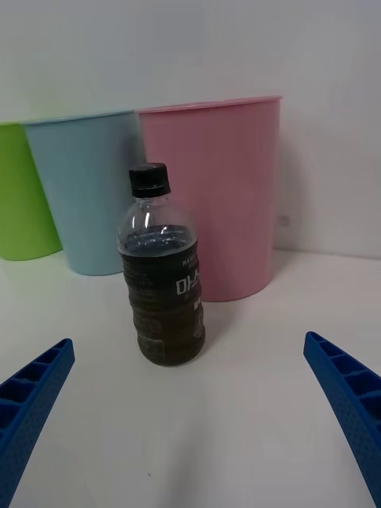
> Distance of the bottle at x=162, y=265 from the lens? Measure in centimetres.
24.9 centimetres
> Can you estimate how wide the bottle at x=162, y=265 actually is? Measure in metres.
0.066 metres
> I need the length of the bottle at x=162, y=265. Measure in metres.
0.184 metres
